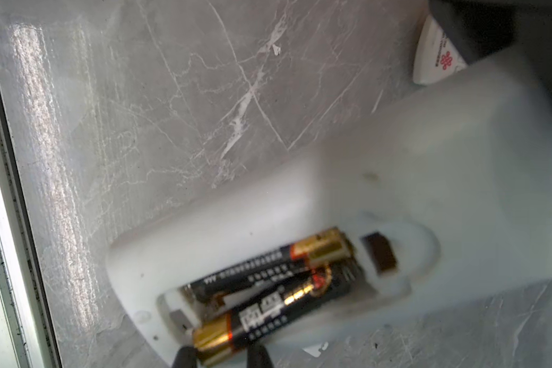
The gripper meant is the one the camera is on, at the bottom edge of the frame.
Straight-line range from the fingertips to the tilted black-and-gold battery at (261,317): 17 mm.
